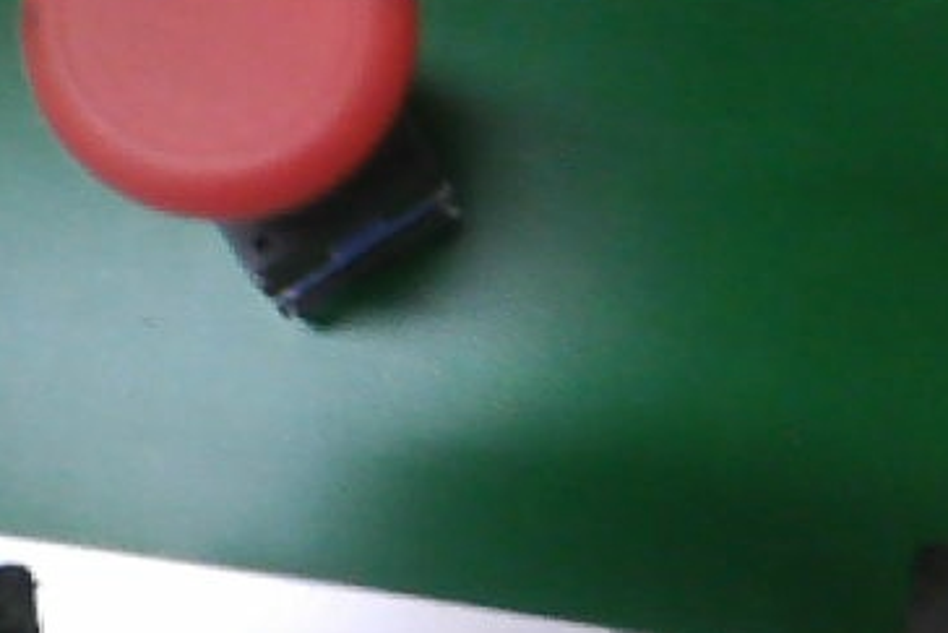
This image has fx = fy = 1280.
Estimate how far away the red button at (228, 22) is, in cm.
11.8
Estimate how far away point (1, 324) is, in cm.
19.4
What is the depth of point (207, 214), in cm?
11.9
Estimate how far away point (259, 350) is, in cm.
19.4
